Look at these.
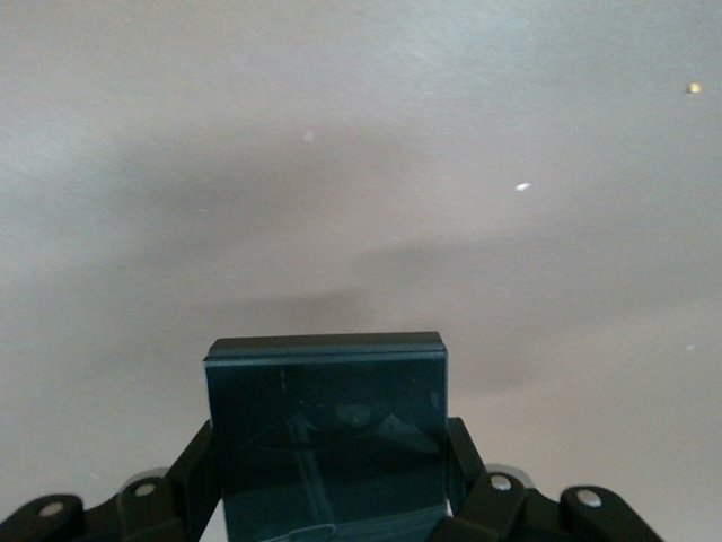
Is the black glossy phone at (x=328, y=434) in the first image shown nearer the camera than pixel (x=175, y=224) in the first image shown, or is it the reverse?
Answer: the black glossy phone at (x=328, y=434) in the first image shown
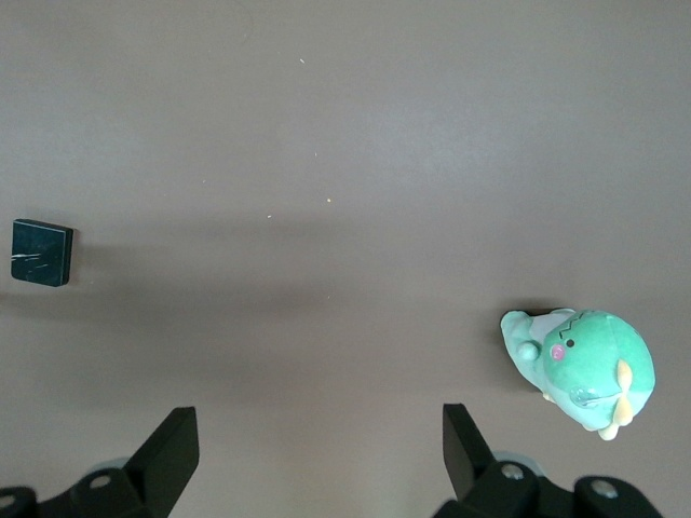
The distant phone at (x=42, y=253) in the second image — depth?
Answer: 56.6 cm
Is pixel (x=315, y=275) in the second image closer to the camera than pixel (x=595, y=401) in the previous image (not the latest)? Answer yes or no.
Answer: no
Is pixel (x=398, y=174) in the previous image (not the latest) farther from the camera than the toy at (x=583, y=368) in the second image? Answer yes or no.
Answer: no
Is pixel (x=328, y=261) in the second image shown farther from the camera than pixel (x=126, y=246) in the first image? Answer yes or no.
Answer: yes
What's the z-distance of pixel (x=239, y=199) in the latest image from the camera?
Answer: 56.1 cm
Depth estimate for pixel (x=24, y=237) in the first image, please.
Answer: 19.5 cm
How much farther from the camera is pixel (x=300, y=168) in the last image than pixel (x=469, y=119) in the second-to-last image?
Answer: 36.3 cm
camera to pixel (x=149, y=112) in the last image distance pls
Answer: 54.3 cm
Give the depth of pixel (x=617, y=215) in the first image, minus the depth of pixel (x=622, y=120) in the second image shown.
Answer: -31.9 cm
